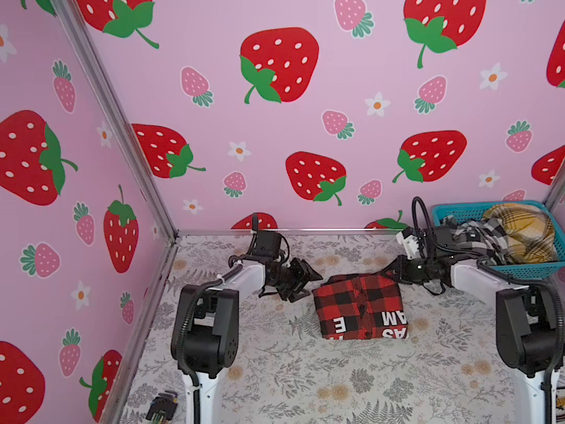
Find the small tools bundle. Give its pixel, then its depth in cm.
(162, 410), 85.3 cm
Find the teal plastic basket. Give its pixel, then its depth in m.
(541, 270), 1.064 m
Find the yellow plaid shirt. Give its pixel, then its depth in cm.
(531, 233), 108.6 cm
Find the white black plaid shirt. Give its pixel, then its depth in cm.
(486, 236), 109.9 cm
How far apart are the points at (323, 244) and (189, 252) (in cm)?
41.8
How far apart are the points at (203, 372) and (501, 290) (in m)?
0.501
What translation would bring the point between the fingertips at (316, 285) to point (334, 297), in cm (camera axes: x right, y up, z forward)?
5.1, -2.9, -5.8
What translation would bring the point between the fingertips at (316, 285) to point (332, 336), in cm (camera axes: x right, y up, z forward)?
4.6, -12.0, -11.3
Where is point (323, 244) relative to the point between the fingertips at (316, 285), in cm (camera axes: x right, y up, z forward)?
1.6, 12.4, 15.9
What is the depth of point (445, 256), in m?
0.849
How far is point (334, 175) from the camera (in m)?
1.111
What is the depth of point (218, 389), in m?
0.642
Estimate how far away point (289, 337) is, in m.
1.000
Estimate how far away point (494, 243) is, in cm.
107.9
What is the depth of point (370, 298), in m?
0.989
